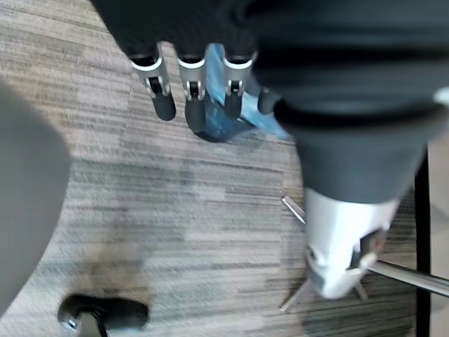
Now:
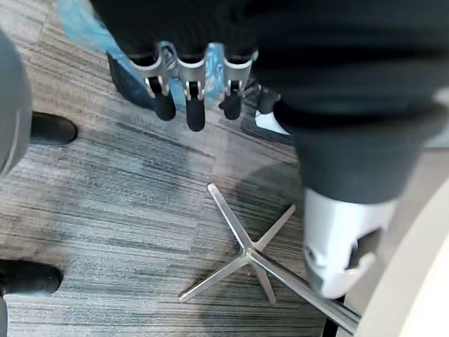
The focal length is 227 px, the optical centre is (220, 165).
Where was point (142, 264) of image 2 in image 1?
[244, 283]
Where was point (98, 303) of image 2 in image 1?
[215, 326]
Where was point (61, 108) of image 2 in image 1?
[156, 159]
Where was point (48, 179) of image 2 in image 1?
[157, 221]
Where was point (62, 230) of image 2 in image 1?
[176, 264]
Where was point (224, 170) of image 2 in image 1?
[293, 181]
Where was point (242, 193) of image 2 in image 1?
hidden
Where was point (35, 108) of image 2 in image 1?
[137, 164]
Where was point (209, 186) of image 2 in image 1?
[284, 199]
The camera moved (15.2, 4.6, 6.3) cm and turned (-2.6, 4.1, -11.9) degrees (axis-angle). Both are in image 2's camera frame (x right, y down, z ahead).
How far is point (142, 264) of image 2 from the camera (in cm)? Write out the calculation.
In image 1: (244, 283)
Lens distortion: small
Corrected for the turn = (244, 283) rotated by (2.6, -4.1, 11.9) degrees = (204, 271)
Parallax in x = 204 - 142 = 62 px
Pixels from centre = 204 - 220 = -16 px
Depth = (focal length * move right - pixels from centre * move ahead) / parallax = (227 * 15.2 - (-16) * 6.3) / 62 = (3450.4 - (-100.8)) / 62 = 3551.2 / 62 = 57.3 cm
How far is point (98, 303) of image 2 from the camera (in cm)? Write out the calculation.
In image 1: (215, 326)
Lens distortion: small
Corrected for the turn = (215, 326) rotated by (2.6, -4.1, 11.9) degrees = (168, 306)
Parallax in x = 168 - 98 = 70 px
Pixels from centre = 168 - 220 = -52 px
Depth = (focal length * move right - pixels from centre * move ahead) / parallax = (227 * 15.2 - (-52) * 6.3) / 70 = (3450.4 - (-327.6)) / 70 = 3778 / 70 = 54.0 cm
